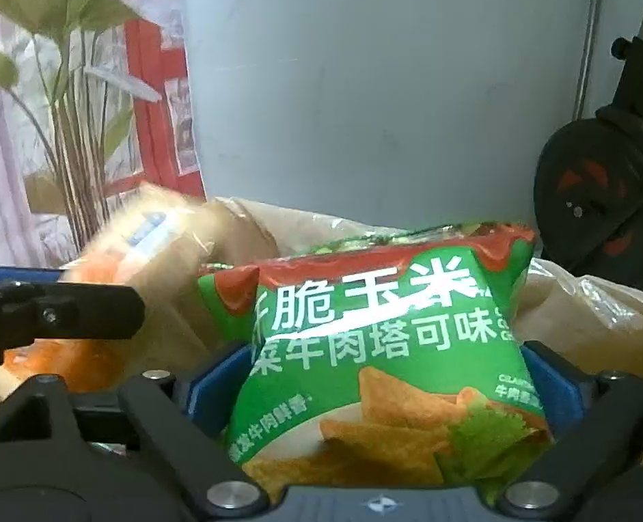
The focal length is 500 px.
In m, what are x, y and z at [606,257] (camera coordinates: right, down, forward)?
(0.701, 0.000, 1.123)

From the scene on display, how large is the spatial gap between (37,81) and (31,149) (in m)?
0.08

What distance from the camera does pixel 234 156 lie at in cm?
106.7

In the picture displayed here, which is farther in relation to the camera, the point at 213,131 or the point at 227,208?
the point at 213,131

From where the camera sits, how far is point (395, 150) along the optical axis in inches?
47.60

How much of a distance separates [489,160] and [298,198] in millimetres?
545

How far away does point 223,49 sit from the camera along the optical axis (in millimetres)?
950

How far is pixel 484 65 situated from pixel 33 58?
106.2cm

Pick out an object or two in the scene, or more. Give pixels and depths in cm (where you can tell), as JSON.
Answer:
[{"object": "flowered curtain", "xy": [12, 11], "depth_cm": 43.8}, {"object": "green corn chip bag", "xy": [388, 353], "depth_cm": 10.9}, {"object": "orange packet", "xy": [142, 264]}]

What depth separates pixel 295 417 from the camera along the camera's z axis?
104mm

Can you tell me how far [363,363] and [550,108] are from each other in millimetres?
1434

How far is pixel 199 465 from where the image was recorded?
6.7 cm

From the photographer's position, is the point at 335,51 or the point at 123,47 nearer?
the point at 123,47

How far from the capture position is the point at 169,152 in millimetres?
711

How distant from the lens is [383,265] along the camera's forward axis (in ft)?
0.42

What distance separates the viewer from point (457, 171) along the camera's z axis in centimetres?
129.8

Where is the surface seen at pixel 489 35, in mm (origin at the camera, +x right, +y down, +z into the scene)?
(418, -571, 1151)

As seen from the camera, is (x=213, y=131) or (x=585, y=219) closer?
(x=213, y=131)
